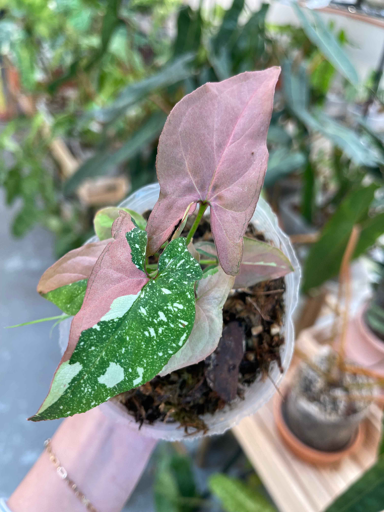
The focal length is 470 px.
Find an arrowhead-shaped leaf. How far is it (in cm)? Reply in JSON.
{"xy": [124, 322], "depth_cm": 20.8}
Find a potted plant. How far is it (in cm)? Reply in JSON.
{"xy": [170, 282], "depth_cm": 21.0}
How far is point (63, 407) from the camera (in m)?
0.201
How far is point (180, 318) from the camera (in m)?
0.206
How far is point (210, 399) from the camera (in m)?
0.271
